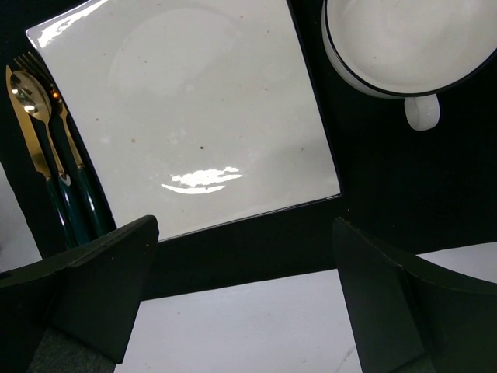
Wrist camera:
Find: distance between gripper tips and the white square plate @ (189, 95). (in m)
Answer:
0.152 m
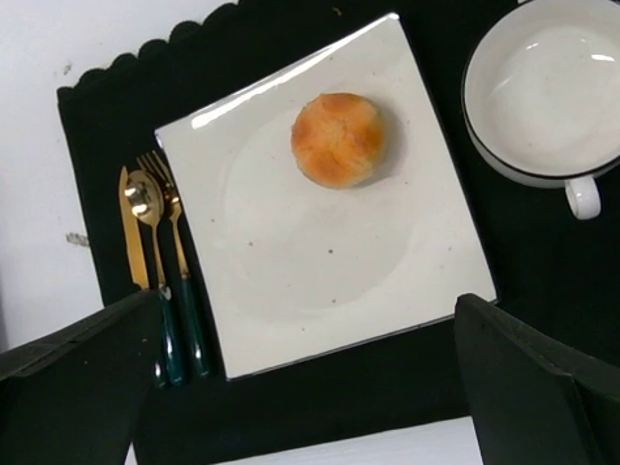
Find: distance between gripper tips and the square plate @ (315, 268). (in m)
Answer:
0.232 m
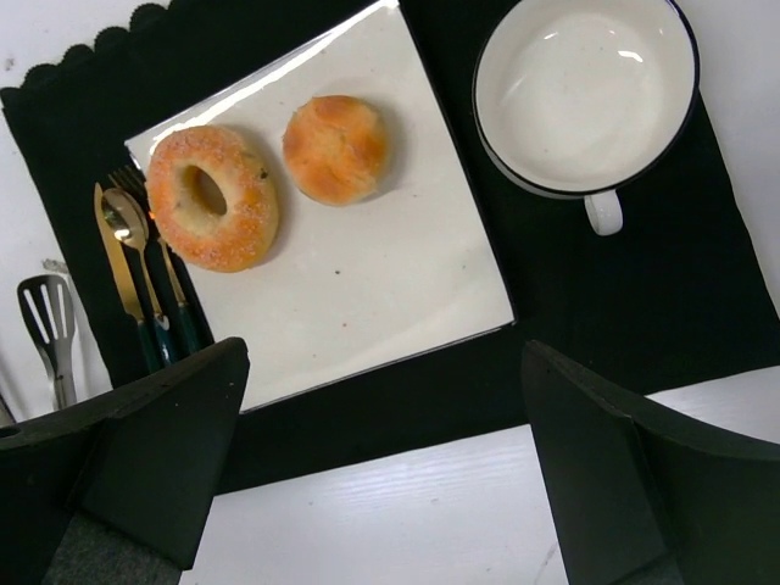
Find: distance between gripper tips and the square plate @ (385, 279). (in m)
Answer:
0.170 m
